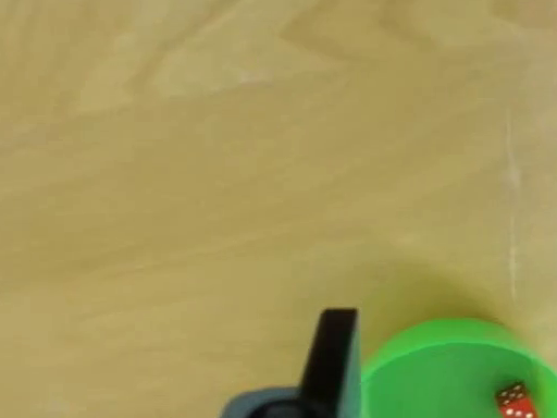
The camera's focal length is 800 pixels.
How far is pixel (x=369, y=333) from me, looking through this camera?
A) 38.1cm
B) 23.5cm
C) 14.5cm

A

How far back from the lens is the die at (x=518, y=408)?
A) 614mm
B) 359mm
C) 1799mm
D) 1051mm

B

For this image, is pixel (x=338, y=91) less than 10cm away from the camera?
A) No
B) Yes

A

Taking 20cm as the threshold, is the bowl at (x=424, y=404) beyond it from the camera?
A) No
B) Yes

B

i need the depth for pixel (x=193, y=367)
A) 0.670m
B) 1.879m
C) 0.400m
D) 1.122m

C

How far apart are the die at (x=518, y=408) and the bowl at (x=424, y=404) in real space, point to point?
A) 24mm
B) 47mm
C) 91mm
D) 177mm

B

